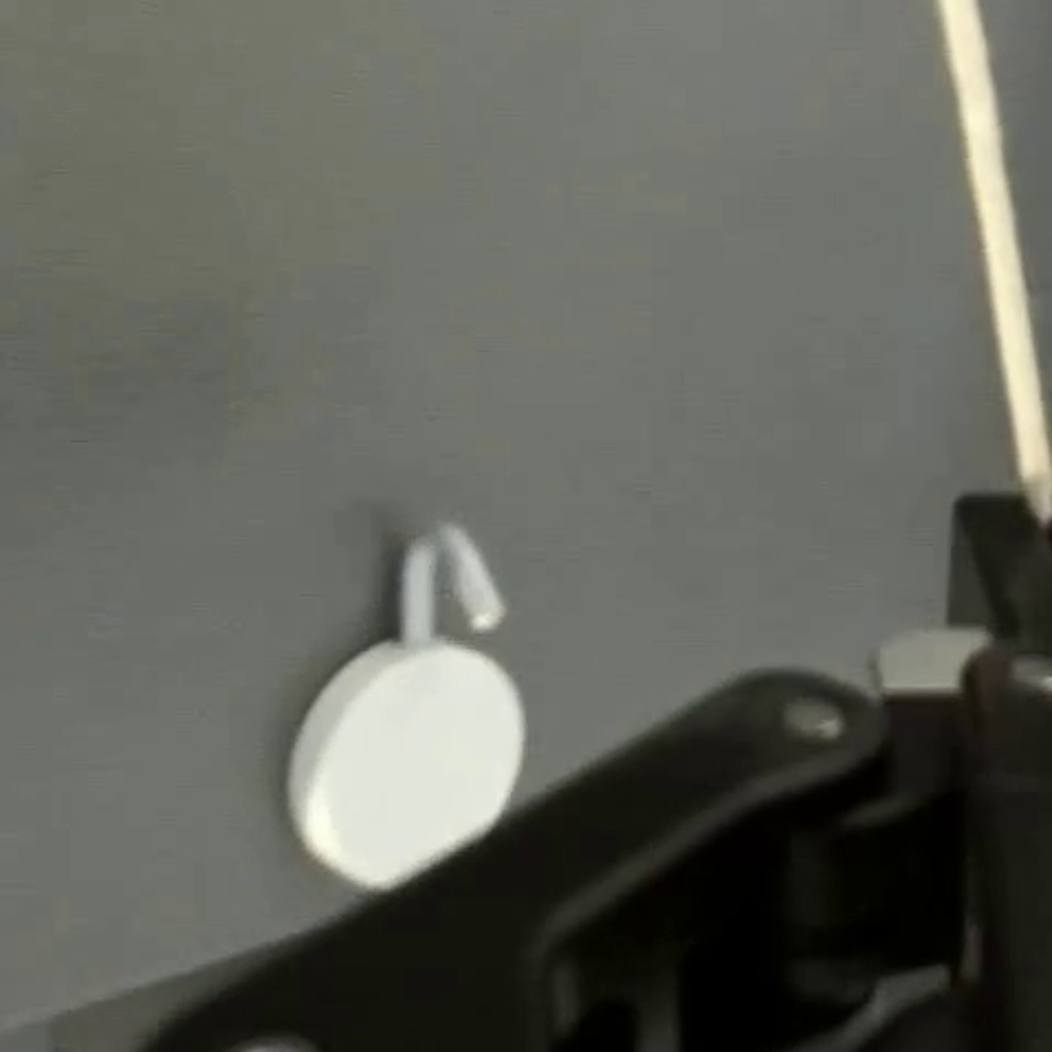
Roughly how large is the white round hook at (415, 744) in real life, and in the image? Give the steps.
Physical size ≈ 4.2 cm
Edges: (339, 875), (500, 599)
Size in the image = √((500 - 339)² + (875 - 599)²) = 320 px
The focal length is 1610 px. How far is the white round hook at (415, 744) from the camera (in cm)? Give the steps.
Distance = focal length · physical size / size in the image = 1610 · 4.2 / 320 = 21.1 cm
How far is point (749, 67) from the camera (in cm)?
25.1
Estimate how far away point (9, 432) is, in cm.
18.0
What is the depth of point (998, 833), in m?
0.099
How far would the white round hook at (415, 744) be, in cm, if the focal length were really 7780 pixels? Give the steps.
Distance = focal length · physical size / size in the image = 7780 · 4.2 / 320 = 102.1 cm
